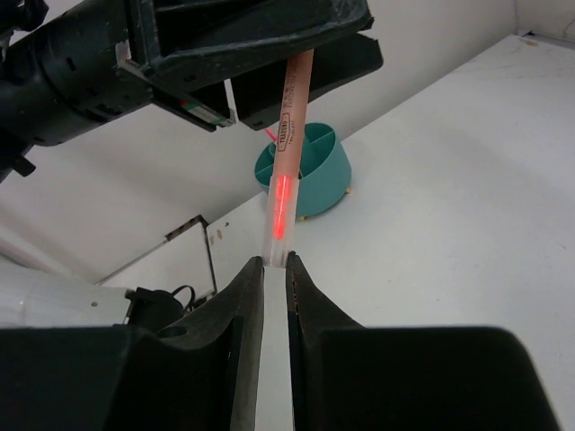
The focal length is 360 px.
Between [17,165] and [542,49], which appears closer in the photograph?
[17,165]

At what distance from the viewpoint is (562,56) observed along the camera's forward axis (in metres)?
0.563

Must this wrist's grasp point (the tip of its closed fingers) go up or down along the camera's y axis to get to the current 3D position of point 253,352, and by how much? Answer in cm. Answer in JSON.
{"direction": "down", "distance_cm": 2.0}

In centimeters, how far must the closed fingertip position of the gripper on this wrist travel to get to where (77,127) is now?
14.7

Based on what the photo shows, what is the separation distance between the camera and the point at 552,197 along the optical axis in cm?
42.3

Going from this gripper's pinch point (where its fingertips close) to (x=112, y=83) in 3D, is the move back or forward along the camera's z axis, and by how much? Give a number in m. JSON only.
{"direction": "forward", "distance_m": 0.027}

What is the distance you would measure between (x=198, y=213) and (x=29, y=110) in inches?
21.94

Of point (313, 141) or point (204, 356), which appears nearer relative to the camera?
point (204, 356)

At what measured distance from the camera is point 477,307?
1.264 feet

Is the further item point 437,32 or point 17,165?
point 437,32

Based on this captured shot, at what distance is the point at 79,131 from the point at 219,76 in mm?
116

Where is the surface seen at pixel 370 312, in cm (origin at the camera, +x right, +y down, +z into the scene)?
(10.1, 11.7, 44.0)

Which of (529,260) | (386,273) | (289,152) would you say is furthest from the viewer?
(386,273)

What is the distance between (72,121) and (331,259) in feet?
1.279

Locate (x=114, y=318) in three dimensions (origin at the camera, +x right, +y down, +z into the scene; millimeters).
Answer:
(-199, 114, 401)

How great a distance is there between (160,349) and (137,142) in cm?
65.5

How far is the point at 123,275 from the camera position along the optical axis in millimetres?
745

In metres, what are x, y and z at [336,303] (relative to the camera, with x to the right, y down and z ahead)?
(0.062, 0.113, 0.471)

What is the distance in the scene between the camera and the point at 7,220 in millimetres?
642

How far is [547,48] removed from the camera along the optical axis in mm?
591

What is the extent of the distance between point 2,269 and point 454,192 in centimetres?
55.7

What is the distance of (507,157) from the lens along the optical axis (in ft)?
1.608

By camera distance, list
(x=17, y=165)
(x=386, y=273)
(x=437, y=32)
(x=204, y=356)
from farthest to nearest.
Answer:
(x=437, y=32), (x=386, y=273), (x=17, y=165), (x=204, y=356)

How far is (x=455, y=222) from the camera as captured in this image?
465 mm

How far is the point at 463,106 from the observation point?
1.955 ft

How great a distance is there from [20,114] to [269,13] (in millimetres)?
153

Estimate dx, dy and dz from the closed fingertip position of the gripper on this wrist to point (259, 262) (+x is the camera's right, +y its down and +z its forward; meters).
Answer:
(-0.006, -0.002, -0.016)
